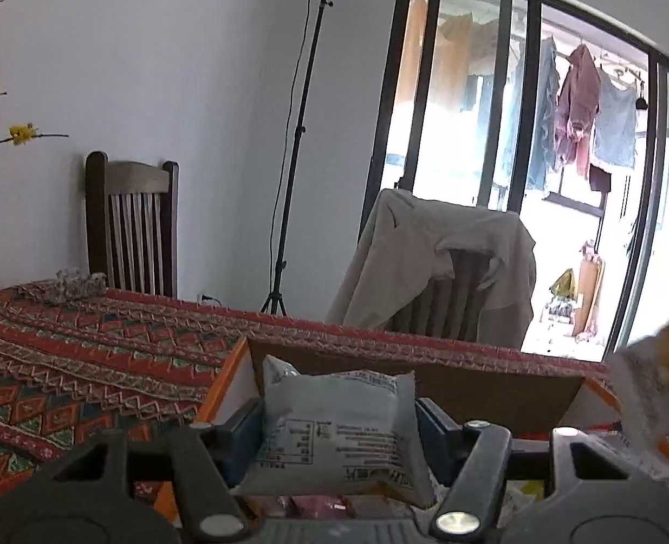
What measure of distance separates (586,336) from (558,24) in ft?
9.11

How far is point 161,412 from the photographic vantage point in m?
0.30

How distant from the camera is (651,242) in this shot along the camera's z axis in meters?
1.90

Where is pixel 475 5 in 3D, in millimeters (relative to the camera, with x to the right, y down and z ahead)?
(787, -1553, 1856)

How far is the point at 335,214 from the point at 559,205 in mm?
2618

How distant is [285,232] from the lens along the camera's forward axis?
65.42 inches

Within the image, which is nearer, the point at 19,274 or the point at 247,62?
the point at 19,274

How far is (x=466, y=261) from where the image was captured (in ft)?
3.64

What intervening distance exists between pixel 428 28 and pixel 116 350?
203.7 centimetres

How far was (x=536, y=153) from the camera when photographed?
224.8cm

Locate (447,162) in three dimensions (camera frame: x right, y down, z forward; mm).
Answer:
(572, -564, 1964)

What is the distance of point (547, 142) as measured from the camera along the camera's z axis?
2.27 meters

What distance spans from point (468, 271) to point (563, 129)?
214.0 cm

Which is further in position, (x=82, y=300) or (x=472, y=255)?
(x=472, y=255)

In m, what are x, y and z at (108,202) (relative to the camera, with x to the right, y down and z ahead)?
(-0.449, -0.147, 0.711)

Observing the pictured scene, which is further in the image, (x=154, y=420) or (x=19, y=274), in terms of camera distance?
(x=19, y=274)

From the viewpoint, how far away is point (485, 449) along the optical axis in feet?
0.28

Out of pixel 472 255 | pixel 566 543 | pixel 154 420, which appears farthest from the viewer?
pixel 472 255

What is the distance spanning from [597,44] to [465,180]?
1.82 metres

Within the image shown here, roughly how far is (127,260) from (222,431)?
2.759ft

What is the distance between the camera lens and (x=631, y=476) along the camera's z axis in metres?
0.06

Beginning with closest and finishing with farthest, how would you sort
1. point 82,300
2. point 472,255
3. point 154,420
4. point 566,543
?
point 566,543
point 154,420
point 82,300
point 472,255

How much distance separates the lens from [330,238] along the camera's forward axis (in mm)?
1858
